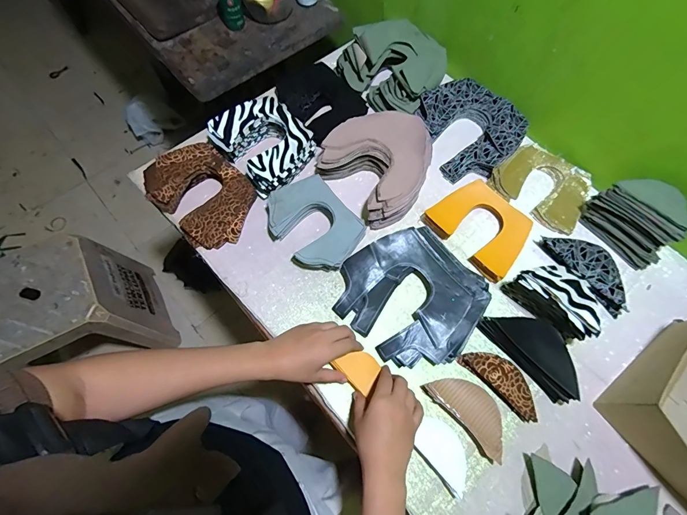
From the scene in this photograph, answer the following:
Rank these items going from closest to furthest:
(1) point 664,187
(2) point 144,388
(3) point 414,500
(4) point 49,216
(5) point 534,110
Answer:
(2) point 144,388
(3) point 414,500
(1) point 664,187
(5) point 534,110
(4) point 49,216

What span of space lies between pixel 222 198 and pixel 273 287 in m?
0.170

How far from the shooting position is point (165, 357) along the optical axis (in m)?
0.376

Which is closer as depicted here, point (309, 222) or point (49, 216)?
point (309, 222)

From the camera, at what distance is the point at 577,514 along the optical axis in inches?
17.08

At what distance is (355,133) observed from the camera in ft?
1.945

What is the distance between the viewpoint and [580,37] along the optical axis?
50.9 centimetres

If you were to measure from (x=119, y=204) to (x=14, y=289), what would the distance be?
1.925ft

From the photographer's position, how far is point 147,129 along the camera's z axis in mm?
1381

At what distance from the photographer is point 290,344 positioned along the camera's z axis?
44.1cm

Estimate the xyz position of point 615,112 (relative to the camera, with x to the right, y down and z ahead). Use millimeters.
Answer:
(416, -222, 536)

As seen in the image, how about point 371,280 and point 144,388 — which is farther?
point 371,280

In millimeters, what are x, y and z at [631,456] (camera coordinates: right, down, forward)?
(383, 265, 464)

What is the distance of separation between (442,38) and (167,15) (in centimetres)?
55.9

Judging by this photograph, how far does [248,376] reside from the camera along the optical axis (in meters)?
0.408

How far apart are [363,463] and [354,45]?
0.655 meters

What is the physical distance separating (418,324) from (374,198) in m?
0.206

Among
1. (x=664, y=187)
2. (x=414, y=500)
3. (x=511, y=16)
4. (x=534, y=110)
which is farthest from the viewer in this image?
(x=534, y=110)

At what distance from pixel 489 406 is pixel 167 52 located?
877mm

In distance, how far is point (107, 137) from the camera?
1.457 m

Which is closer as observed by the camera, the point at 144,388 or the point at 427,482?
the point at 144,388

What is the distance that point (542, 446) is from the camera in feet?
1.575

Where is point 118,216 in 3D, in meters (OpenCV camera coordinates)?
(-0.867, -0.157, 1.351)
